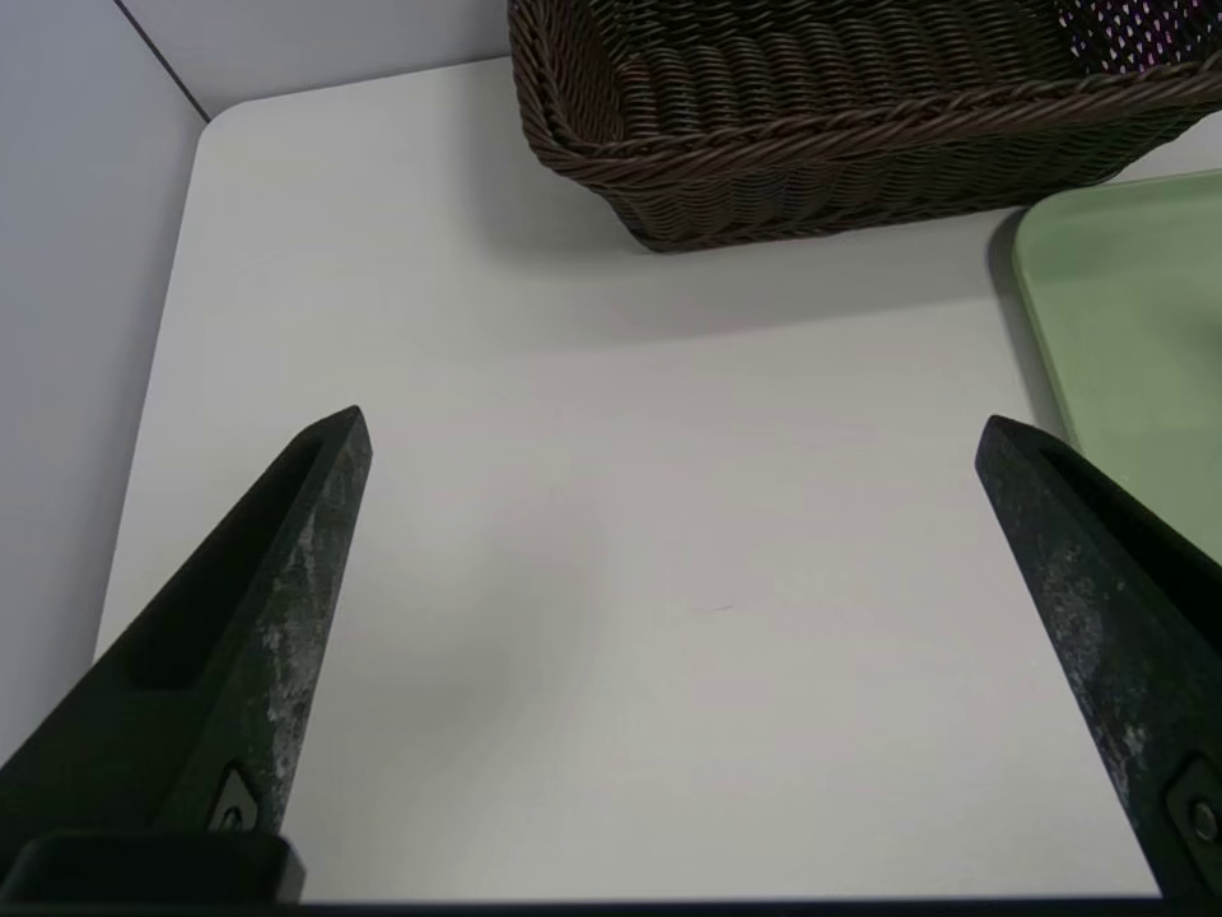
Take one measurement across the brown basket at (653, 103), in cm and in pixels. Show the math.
Real size: about 26.4 cm
Edge pixels: (523, 125), (1190, 125)
Apparent size = 1190 - 523 = 667 px
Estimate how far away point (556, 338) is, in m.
0.398
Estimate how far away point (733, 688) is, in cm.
31.7
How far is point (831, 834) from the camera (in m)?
0.291
